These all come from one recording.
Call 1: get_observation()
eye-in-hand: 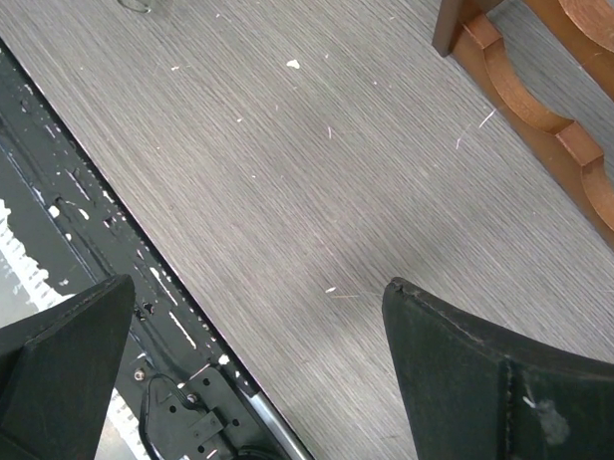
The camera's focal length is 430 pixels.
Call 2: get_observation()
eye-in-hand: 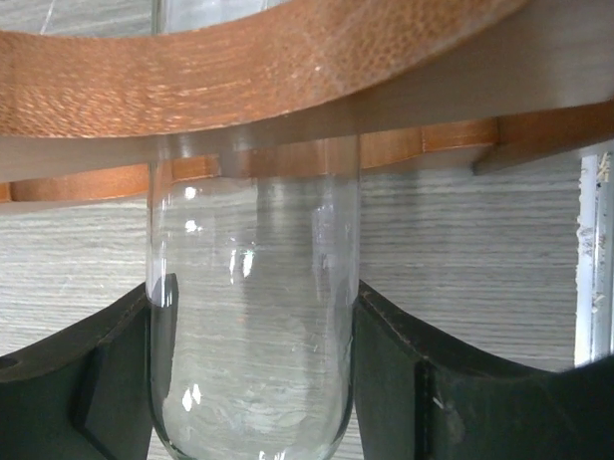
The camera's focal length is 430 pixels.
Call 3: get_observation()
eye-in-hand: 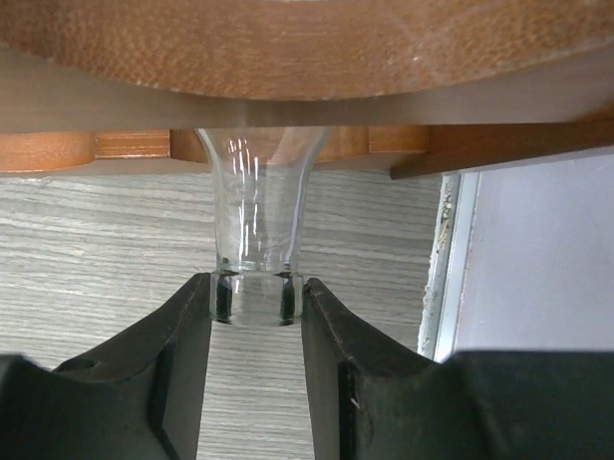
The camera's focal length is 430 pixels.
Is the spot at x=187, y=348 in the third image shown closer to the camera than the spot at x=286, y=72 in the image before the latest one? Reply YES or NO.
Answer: NO.
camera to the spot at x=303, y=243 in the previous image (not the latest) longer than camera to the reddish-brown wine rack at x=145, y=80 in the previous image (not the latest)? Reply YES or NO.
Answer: YES.
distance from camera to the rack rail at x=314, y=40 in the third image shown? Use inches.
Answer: ~2.3 inches.
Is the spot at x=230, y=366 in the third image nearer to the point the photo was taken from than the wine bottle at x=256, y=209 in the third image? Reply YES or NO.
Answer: NO.
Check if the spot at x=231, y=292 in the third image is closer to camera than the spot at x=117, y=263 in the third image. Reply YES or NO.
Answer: YES.
